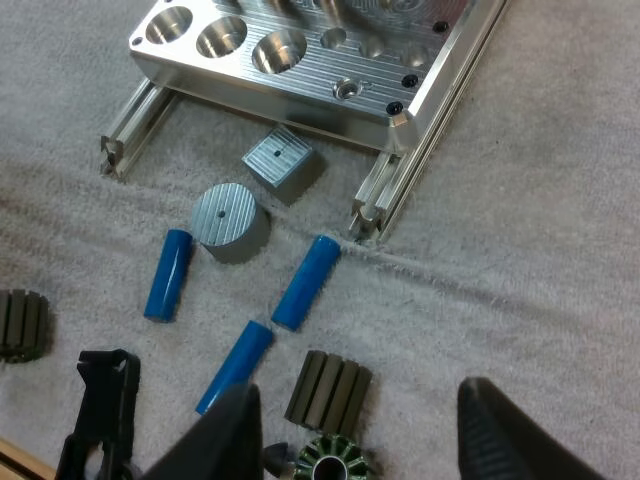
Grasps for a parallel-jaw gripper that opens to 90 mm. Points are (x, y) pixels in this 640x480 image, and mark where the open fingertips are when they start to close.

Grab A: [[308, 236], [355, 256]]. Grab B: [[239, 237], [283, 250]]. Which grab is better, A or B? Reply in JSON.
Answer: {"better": "A", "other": "misses"}

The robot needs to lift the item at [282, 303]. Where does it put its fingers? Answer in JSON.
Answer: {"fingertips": [[286, 274], [335, 295]]}

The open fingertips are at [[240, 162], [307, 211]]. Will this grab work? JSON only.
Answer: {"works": true}

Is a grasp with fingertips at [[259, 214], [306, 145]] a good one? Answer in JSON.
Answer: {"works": false, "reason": "blocked"}

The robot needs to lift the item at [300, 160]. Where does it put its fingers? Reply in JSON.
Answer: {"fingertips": [[244, 175], [323, 184]]}

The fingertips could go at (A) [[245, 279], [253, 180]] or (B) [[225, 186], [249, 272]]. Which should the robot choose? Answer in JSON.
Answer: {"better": "B", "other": "blocked"}

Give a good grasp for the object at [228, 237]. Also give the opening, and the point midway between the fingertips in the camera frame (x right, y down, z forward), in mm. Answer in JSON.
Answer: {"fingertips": [[188, 231], [286, 224]], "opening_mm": 75, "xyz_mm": [-65, -16, 431]}

